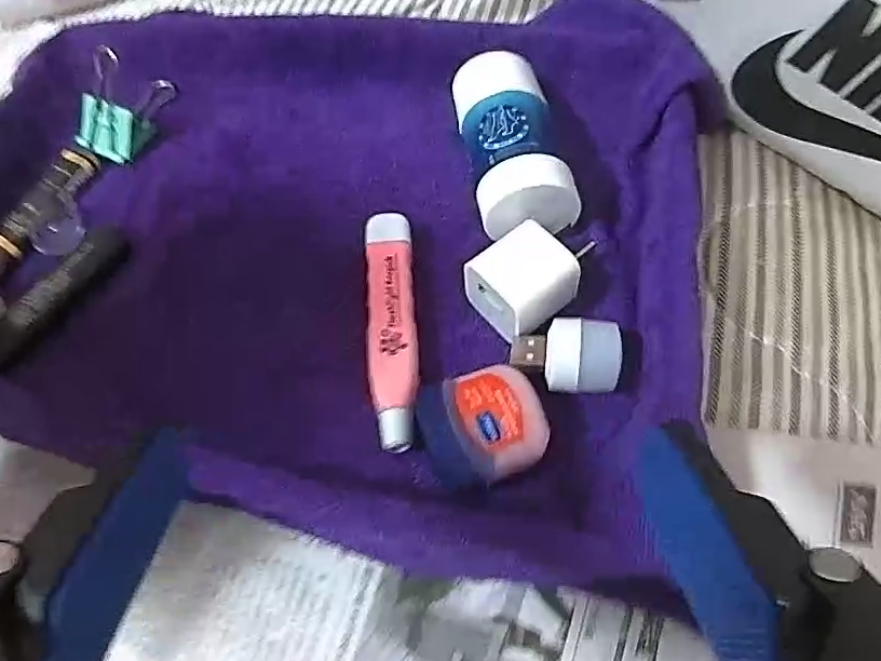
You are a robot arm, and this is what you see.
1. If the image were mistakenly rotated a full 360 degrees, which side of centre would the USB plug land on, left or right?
Right.
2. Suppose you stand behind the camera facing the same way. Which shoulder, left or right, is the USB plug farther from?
Left.
